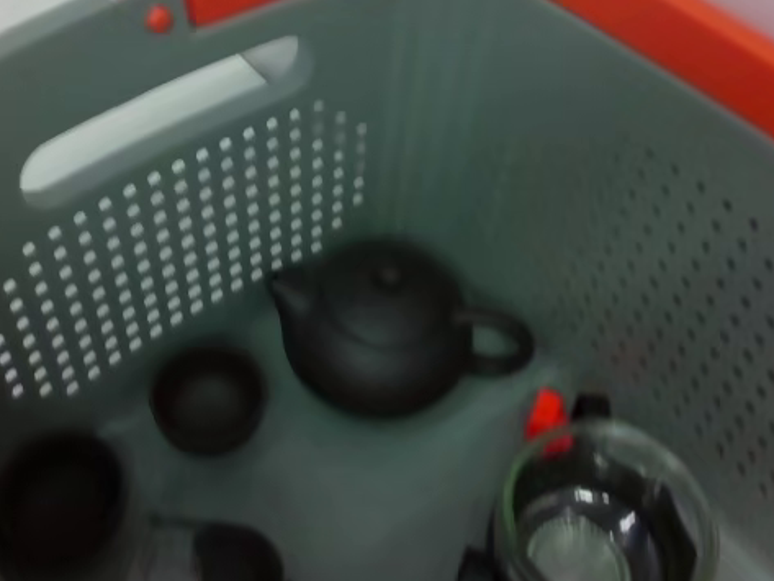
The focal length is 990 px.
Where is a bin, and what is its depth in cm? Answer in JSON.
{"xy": [187, 216], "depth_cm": 36.7}
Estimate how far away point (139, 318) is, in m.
0.383
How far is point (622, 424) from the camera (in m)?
0.373
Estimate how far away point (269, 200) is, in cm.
38.7
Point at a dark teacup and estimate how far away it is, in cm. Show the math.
Pixel: (205, 398)
Edges: (151, 401), (262, 401)
Size in the image = 262 - 151 = 111 px
Real size ≈ 4.4 cm
Depth = focal length * real size / size in the image = 990 * 4.4 / 111 = 39.2 cm
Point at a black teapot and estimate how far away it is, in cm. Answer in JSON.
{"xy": [380, 339], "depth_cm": 38.1}
